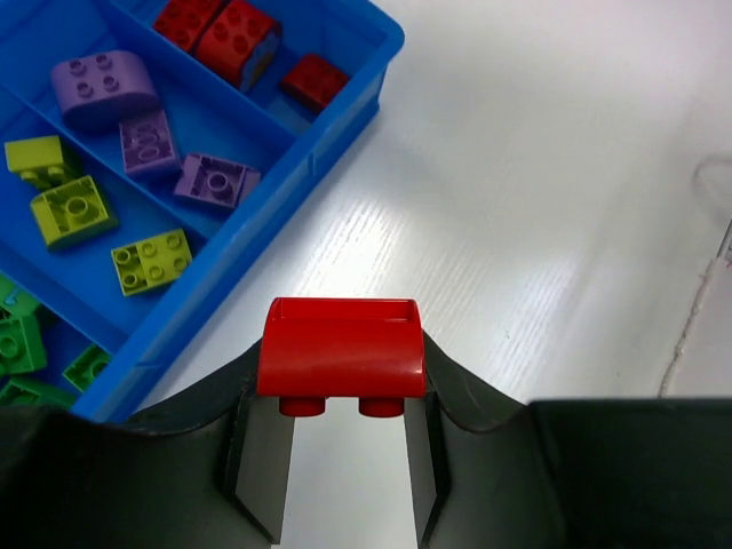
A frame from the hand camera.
How wide should I open the fingers to get around the green lego near (72, 212)? Answer in a sentence.
Width-wise, the green lego near (72, 212) comes in at 44 millimeters.

The green brick near (149, 263): how long? Answer in a sentence.
The overall length of the green brick near (149, 263) works out to 48 millimeters.

I'm curious how wide the green brick near (149, 263) is. Answer in a sentence.
Width-wise, the green brick near (149, 263) comes in at 31 millimeters.

